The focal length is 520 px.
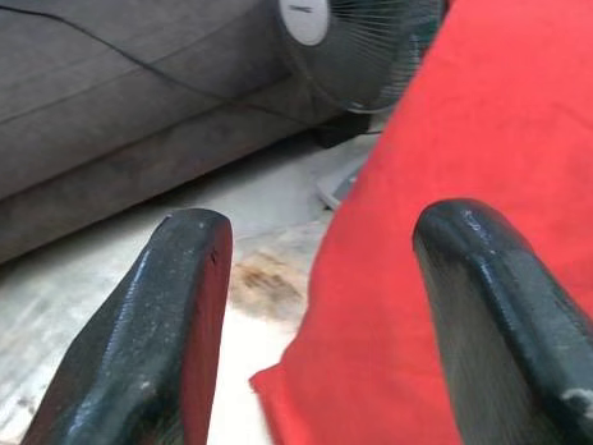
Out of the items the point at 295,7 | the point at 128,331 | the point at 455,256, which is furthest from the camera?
the point at 295,7

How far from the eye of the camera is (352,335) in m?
0.51

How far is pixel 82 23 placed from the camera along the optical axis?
2.597ft

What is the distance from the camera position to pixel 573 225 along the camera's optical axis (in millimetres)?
347

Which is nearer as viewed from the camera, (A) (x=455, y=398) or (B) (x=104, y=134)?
(A) (x=455, y=398)

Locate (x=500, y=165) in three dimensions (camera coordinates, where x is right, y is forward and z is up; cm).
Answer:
(15.6, 39.7, 4.4)

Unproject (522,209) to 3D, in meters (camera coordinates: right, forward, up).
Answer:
(0.163, 0.377, 0.010)

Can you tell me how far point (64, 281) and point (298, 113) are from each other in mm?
539

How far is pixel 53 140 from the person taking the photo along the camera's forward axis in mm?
803

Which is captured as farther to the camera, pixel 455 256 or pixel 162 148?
pixel 162 148

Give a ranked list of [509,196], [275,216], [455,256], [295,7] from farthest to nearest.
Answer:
[275,216] → [295,7] → [509,196] → [455,256]

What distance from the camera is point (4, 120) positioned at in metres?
0.76

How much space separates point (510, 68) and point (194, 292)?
0.40m

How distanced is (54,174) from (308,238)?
44.0 centimetres

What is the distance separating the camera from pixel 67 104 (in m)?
0.79

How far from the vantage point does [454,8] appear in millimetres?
469

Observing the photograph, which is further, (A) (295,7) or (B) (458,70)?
(A) (295,7)

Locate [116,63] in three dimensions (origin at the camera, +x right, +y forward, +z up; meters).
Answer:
(-0.282, 0.800, 0.250)

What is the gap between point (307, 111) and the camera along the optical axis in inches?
40.09

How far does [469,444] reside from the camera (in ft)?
0.27

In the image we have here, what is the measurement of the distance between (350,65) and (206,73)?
10.85 inches

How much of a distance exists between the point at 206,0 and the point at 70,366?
2.854 ft

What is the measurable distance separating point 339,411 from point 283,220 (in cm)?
48.9
